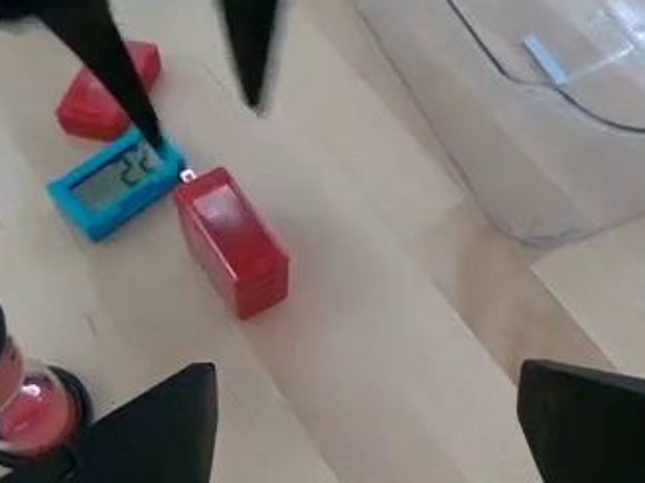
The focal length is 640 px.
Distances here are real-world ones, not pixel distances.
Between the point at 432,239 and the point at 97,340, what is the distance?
17.3 cm

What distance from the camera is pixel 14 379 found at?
0.22 metres

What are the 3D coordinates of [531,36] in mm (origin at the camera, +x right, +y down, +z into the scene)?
(131, -128, 412)

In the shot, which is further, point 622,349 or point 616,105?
point 616,105

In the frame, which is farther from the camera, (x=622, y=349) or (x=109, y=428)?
(x=622, y=349)

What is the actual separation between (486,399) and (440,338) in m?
0.04

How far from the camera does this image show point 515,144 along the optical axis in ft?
1.21

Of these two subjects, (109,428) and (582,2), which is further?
(582,2)

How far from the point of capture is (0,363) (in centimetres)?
20.1

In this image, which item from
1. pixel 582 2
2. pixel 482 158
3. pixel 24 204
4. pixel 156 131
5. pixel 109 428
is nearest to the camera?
pixel 109 428

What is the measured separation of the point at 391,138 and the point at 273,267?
126 mm

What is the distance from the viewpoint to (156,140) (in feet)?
0.77

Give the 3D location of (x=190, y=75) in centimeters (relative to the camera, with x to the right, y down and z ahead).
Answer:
(-7.8, -9.6, 38.0)

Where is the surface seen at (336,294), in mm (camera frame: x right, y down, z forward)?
(7, 26, 314)

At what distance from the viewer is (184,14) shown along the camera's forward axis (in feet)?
1.33

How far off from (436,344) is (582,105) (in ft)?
0.60

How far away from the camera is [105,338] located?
0.30 metres

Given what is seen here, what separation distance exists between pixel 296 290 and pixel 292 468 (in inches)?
3.35

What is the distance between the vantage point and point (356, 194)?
1.131 feet

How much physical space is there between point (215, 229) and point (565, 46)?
262mm

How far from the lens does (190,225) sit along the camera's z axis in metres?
0.29

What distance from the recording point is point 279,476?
0.27 m

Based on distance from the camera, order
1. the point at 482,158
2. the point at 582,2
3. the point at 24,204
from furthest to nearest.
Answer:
the point at 582,2, the point at 482,158, the point at 24,204
